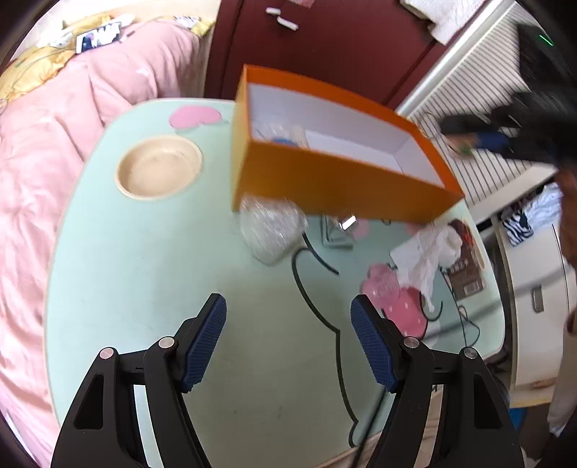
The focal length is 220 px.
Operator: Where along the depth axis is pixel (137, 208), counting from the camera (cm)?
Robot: About 13.6cm.
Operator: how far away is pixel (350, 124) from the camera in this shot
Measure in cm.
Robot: About 23.4cm.
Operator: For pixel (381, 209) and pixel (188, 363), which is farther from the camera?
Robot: Pixel (381, 209).
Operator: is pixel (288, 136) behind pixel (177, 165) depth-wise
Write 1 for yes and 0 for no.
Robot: 1
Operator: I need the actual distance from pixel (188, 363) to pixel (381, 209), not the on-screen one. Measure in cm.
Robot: About 18.8cm.
